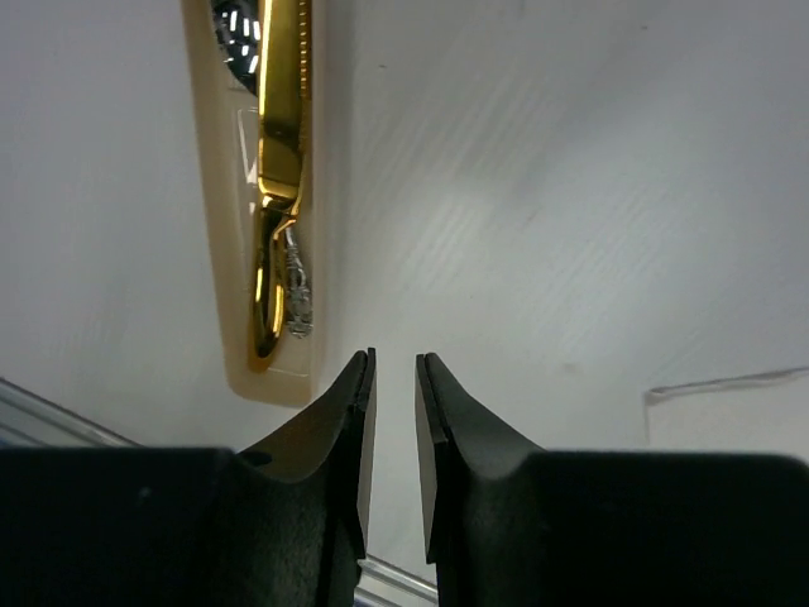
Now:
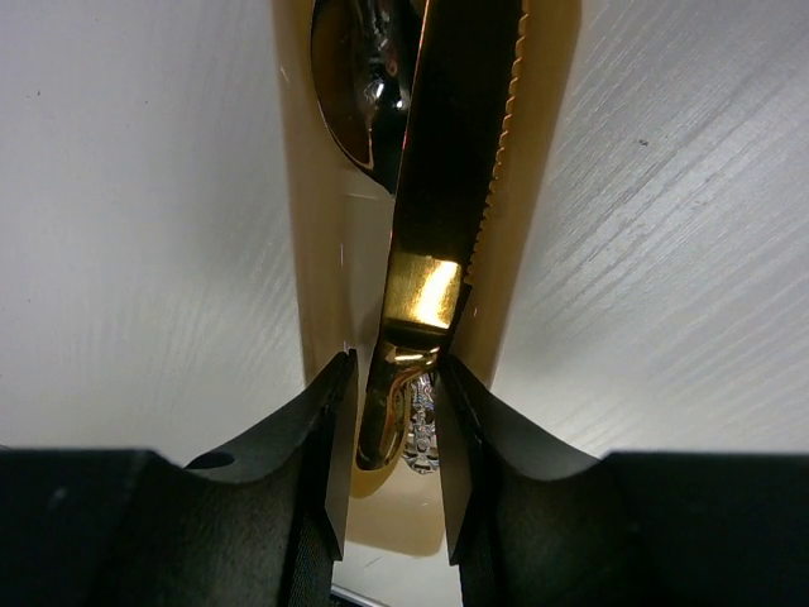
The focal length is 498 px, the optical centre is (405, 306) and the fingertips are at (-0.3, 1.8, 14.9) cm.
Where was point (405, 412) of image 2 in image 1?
[280, 265]
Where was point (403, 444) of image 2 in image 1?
[284, 311]
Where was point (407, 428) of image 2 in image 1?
[285, 291]
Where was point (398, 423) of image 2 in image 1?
[277, 276]
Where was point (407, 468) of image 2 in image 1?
[289, 336]
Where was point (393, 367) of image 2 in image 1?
[268, 214]
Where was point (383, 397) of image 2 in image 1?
[265, 250]
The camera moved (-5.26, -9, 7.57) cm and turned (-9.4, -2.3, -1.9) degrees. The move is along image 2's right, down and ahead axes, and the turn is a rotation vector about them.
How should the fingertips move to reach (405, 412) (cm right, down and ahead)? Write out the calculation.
In image 1: (280, 265)
Lens distortion: small
Corrected for the turn = (280, 265) rotated by (9.4, 2.3, 1.9) degrees = (301, 178)
Disparity in y = 178 − 412 = -234 px
Pixels from centre = 178 − 306 = -128 px
Depth = (focal length × move down − pixels from centre × move ahead) ÷ disparity = (498 × (-9) − (-128) × 7.57) ÷ (-234) = (-4482 − (-968.96)) ÷ (-234) = -3513.04 ÷ (-234) = 15.0 cm
Right of the camera = (x − centre x) × depth ÷ focal length = (405 − 405) × 15.0 ÷ 498 = 0.0 cm
Down from the camera = (y − centre y) × depth ÷ focal length = (412 − 306) × 15.0 ÷ 498 = 3.2 cm
From the fingertips = (right, down, depth) − fingertips = (0.0, 3.2, 15.0) − (-0.3, 1.8, 14.9) = (0.3, 1.4, 0.1) cm
Would closing now pinch that exact spot? yes
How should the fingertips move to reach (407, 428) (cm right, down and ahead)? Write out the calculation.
In image 1: (285, 291)
Lens distortion: small
Corrected for the turn = (285, 291) rotated by (9.4, 2.3, 1.9) degrees = (306, 205)
Disparity in y = 205 − 428 = -223 px
Pixels from centre = 205 − 306 = -101 px
Depth = (focal length × move down − pixels from centre × move ahead) ÷ disparity = (498 × (-9) − (-101) × 7.57) ÷ (-223) = (-4482 − (-764.57)) ÷ (-223) = -3717.43 ÷ (-223) = 16.7 cm
Right of the camera = (x − centre x) × depth ÷ focal length = (407 − 405) × 16.7 ÷ 498 = 0.1 cm
Down from the camera = (y − centre y) × depth ÷ focal length = (428 − 306) × 16.7 ÷ 498 = 4.1 cm
From the fingertips = (right, down, depth) − fingertips = (0.1, 4.1, 16.7) − (-0.3, 1.8, 14.9) = (0.4, 2.3, 1.8) cm
Would closing now pinch that exact spot? no
